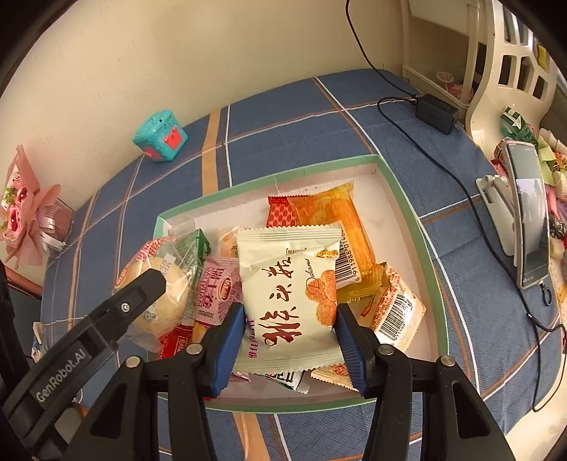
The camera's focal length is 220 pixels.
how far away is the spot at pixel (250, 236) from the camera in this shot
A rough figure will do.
About 129 millimetres
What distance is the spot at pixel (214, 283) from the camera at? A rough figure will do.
About 158 millimetres
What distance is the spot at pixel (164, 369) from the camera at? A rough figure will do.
About 67 millimetres
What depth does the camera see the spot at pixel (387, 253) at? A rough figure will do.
About 198 millimetres
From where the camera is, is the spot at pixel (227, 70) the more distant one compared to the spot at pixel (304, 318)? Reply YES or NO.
YES
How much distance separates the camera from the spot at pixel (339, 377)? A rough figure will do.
About 133 millimetres
